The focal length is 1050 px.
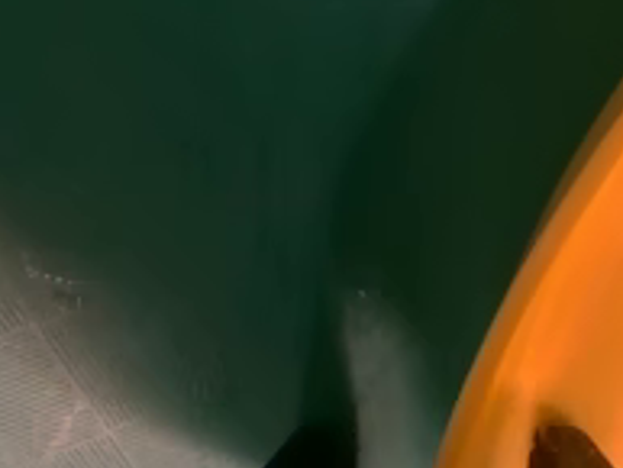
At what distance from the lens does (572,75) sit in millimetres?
80

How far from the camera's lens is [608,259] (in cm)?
8.6

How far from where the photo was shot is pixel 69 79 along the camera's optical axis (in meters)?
0.081

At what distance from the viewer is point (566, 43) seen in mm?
79

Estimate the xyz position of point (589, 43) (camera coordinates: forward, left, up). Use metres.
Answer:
(0.079, -0.022, 0.015)

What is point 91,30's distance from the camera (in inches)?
3.10

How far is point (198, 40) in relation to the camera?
0.260 feet

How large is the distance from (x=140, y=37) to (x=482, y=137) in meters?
0.028

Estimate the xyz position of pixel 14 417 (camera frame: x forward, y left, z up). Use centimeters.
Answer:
(9.7, 2.5, -1.5)

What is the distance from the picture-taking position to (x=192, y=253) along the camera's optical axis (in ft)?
0.290

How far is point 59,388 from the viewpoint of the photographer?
0.095 m

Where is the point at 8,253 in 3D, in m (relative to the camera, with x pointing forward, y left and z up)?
(0.088, 0.024, -0.001)

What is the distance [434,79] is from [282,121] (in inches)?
0.48

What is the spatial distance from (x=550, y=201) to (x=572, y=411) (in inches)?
0.77

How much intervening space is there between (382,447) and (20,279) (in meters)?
0.035

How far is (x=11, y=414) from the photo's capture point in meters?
0.096
